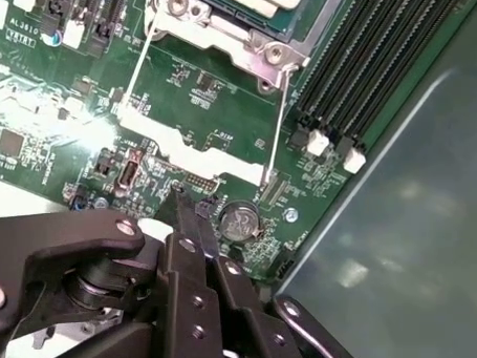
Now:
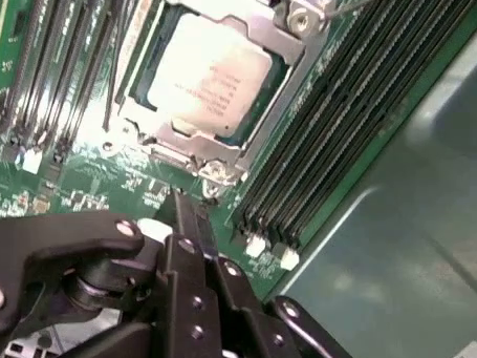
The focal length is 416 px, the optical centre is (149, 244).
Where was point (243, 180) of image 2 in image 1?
[304, 67]
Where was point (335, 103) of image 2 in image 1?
out of view
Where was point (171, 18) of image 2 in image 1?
out of view
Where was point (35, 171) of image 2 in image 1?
[75, 46]
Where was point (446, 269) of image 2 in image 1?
out of view
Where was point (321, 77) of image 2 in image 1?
out of view
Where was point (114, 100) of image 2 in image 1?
out of view
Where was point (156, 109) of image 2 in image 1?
out of view
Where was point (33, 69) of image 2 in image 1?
out of view
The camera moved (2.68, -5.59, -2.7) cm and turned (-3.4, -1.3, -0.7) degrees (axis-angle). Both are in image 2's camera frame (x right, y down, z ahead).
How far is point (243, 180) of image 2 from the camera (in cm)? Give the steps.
Same point in image 1: (304, 67)
Lens distortion: small
Without the rotation = (304, 67) rotated by (3.4, 1.3, 0.7) degrees = (322, 37)
Parallax in y = 37 - 180 = -143 px
Pixels from centre = 37 - 244 = -207 px
Depth = (focal length * move down - pixels from centre * move ahead) / parallax = (416 * (-5.59) - (-207) * (-2.7)) / (-143) = (-2325.44 - 558.9) / (-143) = -2884.34 / (-143) = 20.2 cm
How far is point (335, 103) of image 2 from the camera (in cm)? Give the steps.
Same point in image 1: out of view, so can't triangulate
Estimated depth ~ 18.2 cm
